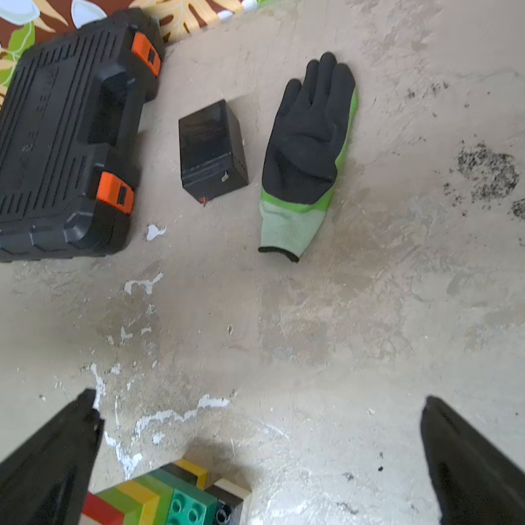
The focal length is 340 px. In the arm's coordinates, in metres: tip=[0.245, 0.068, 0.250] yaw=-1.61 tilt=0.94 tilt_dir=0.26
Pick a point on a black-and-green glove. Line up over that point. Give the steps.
Black-and-green glove: at (319, 104)
Spot straight below the gripper: (355, 397)
Offset right in the image: about -0.005 m
Offset up in the image: about 0.291 m
Image right, in the arm's axes = (cos(yaw), sin(yaw)) = (cos(-1.61), sin(-1.61)) = (-0.039, -0.999)
Image up, in the arm's axes = (-sin(yaw), cos(yaw)) = (0.999, -0.039)
Move = offset right * image right + offset up * image up = -0.005 * (-0.039, -0.999) + 0.291 * (0.999, -0.039) = (0.291, -0.006) m
Target = tip + move = (0.245, 0.068) + (0.291, -0.006) = (0.536, 0.062) m
Distance to move = sqrt(0.291^2 + (-0.006)^2) = 0.291 m
Lined up before moving (within 0.02 m)? 0.291 >= 0.02, so no
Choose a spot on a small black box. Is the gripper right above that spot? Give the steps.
Small black box: at (209, 131)
Spot straight below the gripper: (355, 397)
Offset right in the image: about -0.136 m
Offset up in the image: about 0.273 m
Image right, in the arm's axes = (cos(yaw), sin(yaw)) = (cos(-1.61), sin(-1.61)) = (-0.039, -0.999)
Image up, in the arm's axes = (-sin(yaw), cos(yaw)) = (0.999, -0.039)
Move = offset right * image right + offset up * image up = -0.136 * (-0.039, -0.999) + 0.273 * (0.999, -0.039) = (0.278, 0.125) m
Target = tip + move = (0.245, 0.068) + (0.278, 0.125) = (0.523, 0.193) m
Distance to move = sqrt(0.278^2 + 0.125^2) = 0.305 m
Lined up (within 0.02 m)? 0.305 >= 0.02, so no
